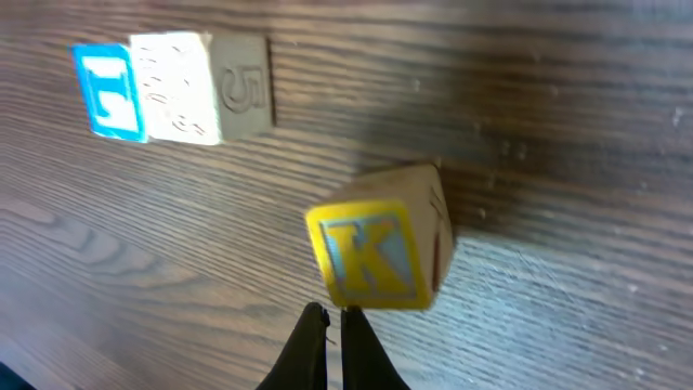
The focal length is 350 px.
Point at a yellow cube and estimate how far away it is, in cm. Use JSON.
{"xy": [379, 226], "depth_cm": 8.5}
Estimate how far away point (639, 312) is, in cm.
9.2
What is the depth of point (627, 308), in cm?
9.3
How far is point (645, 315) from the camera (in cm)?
9.2
